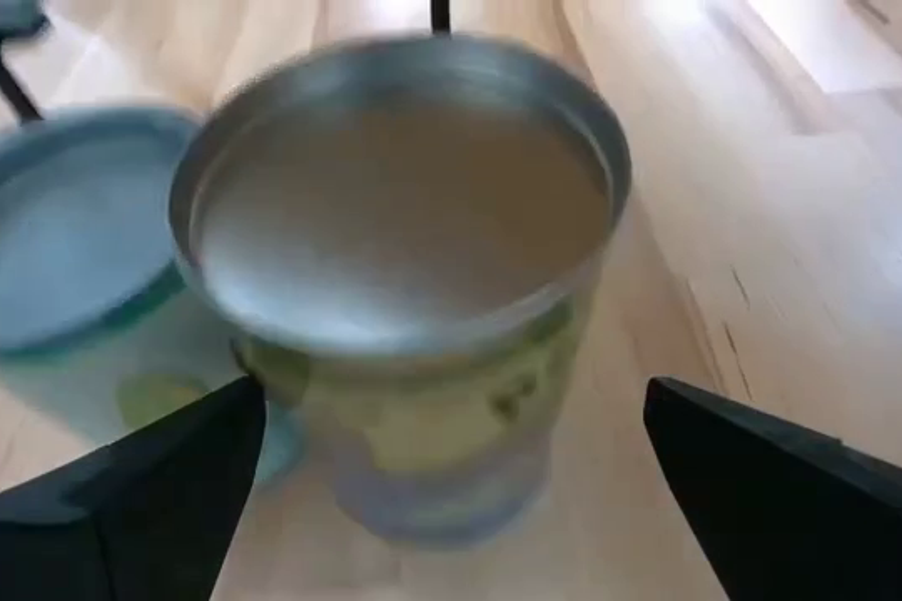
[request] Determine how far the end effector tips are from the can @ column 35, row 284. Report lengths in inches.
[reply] 3.3 in
